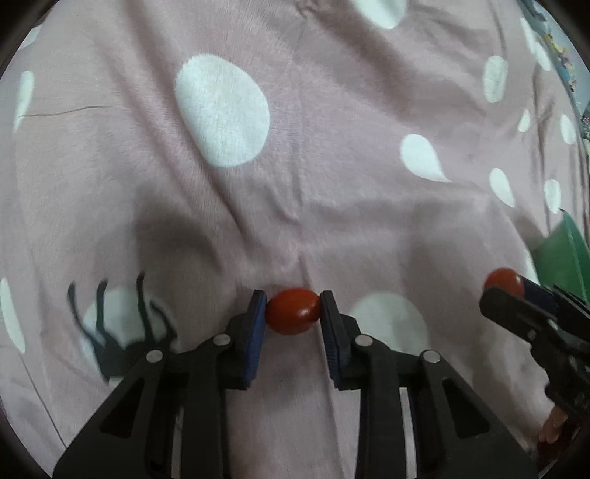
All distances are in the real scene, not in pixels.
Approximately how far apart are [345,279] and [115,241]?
0.145 metres

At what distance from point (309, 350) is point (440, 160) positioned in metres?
0.239

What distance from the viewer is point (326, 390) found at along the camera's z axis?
0.114 metres

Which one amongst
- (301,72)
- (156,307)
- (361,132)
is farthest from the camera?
(361,132)

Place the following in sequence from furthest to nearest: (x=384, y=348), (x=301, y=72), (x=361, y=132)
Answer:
(x=361, y=132) → (x=301, y=72) → (x=384, y=348)

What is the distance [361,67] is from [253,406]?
25.0 centimetres

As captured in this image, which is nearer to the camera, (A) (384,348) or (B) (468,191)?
(A) (384,348)

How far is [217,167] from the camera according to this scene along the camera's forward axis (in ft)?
0.371

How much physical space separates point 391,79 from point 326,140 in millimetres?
91

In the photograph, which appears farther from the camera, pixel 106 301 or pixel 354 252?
pixel 354 252

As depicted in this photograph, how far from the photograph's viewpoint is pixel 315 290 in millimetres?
147

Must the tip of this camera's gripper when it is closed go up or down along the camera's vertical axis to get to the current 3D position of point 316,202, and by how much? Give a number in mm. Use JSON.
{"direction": "up", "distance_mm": 59}

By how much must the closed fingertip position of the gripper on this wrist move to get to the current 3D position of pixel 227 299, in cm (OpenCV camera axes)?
(-3.6, -0.4, -1.6)

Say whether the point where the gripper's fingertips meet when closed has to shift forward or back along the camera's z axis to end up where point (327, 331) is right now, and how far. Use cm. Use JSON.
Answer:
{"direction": "back", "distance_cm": 4.0}

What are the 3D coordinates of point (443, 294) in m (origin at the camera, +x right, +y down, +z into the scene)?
(0.118, 0.043, 0.149)

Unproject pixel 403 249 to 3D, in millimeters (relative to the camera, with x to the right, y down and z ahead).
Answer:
(86, 6, 165)

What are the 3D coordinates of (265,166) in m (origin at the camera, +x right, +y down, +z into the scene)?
(-0.017, -0.044, 0.128)

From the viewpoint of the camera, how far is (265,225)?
0.449 ft

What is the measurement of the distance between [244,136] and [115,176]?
2.98 inches

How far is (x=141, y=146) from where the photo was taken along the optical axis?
91 mm

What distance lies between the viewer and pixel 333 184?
0.485ft

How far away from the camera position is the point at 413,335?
0.440 feet

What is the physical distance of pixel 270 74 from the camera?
12.1 cm

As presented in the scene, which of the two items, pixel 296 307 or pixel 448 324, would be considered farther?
pixel 448 324

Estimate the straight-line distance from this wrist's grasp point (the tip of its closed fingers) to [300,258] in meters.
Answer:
0.034

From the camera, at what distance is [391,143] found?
7.15 inches

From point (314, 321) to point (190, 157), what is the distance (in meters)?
0.109
